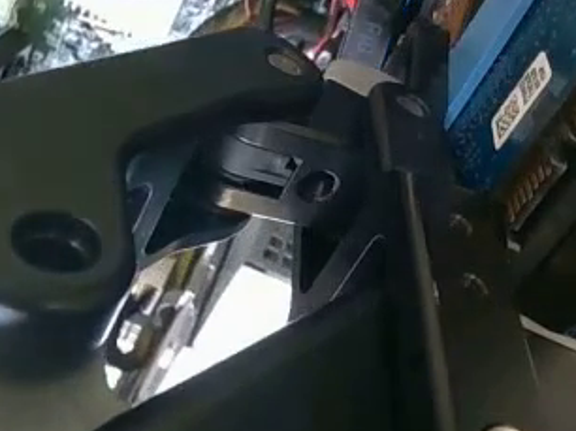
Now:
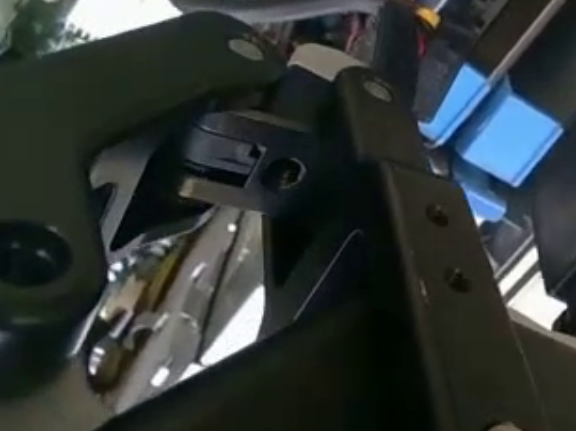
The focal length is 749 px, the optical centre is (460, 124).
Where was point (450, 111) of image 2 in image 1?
hidden
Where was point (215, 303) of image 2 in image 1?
[216, 282]
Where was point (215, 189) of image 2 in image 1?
on the gripper
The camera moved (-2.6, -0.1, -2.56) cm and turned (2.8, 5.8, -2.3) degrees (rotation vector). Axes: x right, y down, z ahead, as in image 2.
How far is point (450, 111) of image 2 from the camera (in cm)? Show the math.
In image 1: hidden, so can't triangulate
Depth ≈ 22.8 cm
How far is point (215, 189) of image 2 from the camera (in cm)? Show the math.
In image 1: it moves with the camera, so can't triangulate
Depth ≈ 10.9 cm
